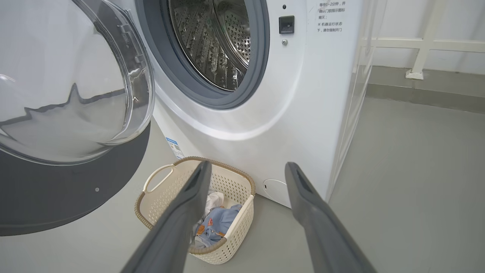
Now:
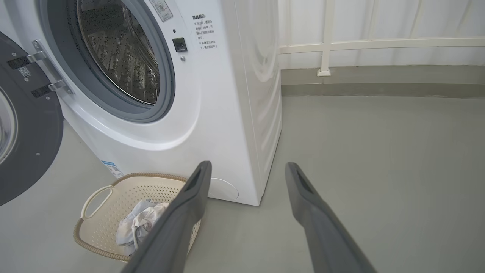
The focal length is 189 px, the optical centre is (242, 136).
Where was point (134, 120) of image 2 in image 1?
[207, 104]
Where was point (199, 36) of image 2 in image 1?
[321, 15]
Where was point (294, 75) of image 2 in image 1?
[374, 73]
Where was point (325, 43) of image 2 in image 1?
[425, 40]
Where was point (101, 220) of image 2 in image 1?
[160, 197]
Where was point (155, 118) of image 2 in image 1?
[231, 106]
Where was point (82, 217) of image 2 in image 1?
[144, 190]
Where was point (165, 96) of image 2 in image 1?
[249, 82]
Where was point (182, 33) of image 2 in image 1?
[295, 10]
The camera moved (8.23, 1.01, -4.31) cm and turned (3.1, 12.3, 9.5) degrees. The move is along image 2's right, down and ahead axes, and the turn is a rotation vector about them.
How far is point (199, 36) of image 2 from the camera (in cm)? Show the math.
Same point in image 1: (321, 15)
Lens distortion: small
Without the rotation = (321, 15) rotated by (-3.1, -12.3, -9.5) degrees = (257, 27)
Disparity in x = 257 - 199 = 58 px
Pixels from centre = 257 - 242 = 15 px
Depth = (focal length × move right - pixels from centre × move ahead) / disparity = (189 × 8.23 - 15 × (-4.31)) / 58 = (1555.47 - (-64.65)) / 58 = 1620.12 / 58 = 27.9 cm
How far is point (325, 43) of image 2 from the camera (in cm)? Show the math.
Same point in image 1: (425, 40)
Lens distortion: too large to triangulate
Depth by eye ≈ 93.4 cm
